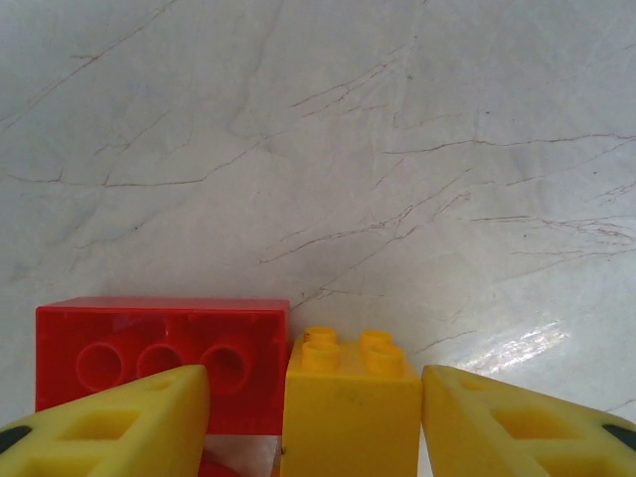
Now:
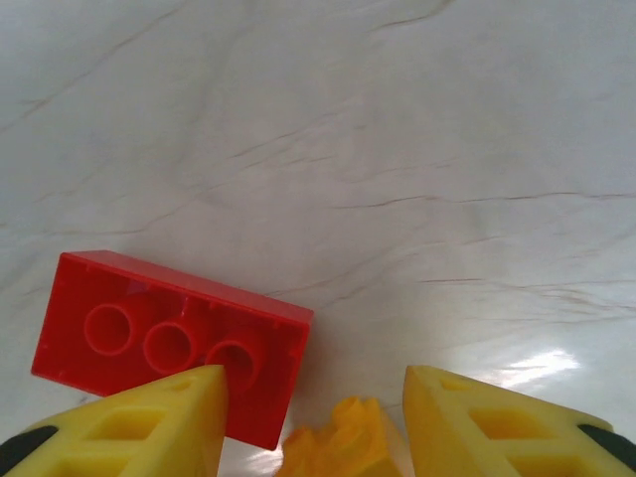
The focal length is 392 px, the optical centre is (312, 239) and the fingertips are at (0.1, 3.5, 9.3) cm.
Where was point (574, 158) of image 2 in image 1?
[607, 102]
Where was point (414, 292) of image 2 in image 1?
[466, 231]
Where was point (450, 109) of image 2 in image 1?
[494, 59]
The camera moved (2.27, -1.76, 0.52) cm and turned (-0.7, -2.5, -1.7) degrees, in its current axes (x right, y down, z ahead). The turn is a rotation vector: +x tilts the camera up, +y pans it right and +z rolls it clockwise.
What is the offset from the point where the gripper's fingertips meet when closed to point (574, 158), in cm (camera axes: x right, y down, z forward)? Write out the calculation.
Match in image 1: (607, 102)
Lens distortion: small
Without the rotation = (607, 102) rotated by (0.7, 2.5, 1.7) degrees = (640, 101)
Disparity in x = 640 − 574 = 66 px
Pixels from centre = 640 − 312 = 328 px
Depth = (focal length × move right − pixels from centre × move ahead) ÷ disparity = (392 × 2.27 − 328 × 0.52) ÷ 66 = (889.84 − 170.56) ÷ 66 = 719.28 ÷ 66 = 10.9 cm
Right of the camera = (x − centre x) × depth ÷ focal length = (574 − 312) × 10.9 ÷ 392 = 7.3 cm
Down from the camera = (y − centre y) × depth ÷ focal length = (158 − 239) × 10.9 ÷ 392 = -2.3 cm
From the fingertips = (right, down, depth) − fingertips = (7.3, -2.3, 10.9) − (0.1, 3.5, 9.3) = (7.2, -5.8, 1.6) cm
Between the fingers? no
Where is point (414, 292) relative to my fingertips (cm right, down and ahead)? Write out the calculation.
Match in image 1: (466, 231)
Lens distortion: small
Without the rotation = (466, 231) rotated by (0.7, 2.5, 1.7) degrees = (486, 231)
Disparity in x = 486 − 414 = 72 px
Pixels from centre = 486 − 312 = 174 px
Depth = (focal length × move right − pixels from centre × move ahead) ÷ disparity = (392 × 2.27 − 174 × 0.52) ÷ 72 = (889.84 − 90.48) ÷ 72 = 799.36 ÷ 72 = 11.1 cm
Right of the camera = (x − centre x) × depth ÷ focal length = (414 − 312) × 11.1 ÷ 392 = 2.9 cm
Down from the camera = (y − centre y) × depth ÷ focal length = (292 − 239) × 11.1 ÷ 392 = 1.5 cm
From the fingertips = (right, down, depth) − fingertips = (2.9, 1.5, 11.1) − (0.1, 3.5, 9.3) = (2.8, -2.0, 1.8) cm
Between the fingers? no
